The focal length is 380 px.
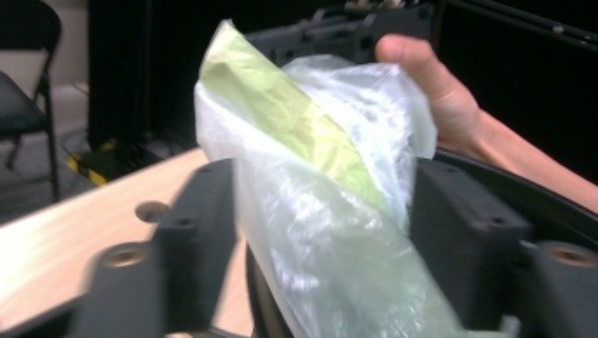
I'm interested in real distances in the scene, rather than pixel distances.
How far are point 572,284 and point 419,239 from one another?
0.038 m

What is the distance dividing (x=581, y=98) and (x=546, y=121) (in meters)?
0.092

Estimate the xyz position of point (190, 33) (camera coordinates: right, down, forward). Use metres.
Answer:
(-0.419, -0.522, 1.439)

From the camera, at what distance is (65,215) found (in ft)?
1.528

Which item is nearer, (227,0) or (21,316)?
(21,316)

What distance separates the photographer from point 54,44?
38.58 inches

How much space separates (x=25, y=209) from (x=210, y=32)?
0.906 m

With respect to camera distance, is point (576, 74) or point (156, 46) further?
point (156, 46)

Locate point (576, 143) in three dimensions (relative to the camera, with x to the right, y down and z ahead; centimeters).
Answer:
(74.3, -6.8, 102.8)

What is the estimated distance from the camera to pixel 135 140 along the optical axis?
156.5cm

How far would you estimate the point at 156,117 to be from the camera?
1.645 metres

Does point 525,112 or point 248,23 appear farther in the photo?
point 248,23

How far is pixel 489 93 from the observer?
1074mm

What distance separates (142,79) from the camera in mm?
1433

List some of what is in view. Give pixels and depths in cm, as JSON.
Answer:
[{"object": "bag", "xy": [328, 216], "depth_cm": 9.9}]

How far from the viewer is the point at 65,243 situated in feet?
1.407

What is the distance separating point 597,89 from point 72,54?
5.976 ft

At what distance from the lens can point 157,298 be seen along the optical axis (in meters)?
0.057
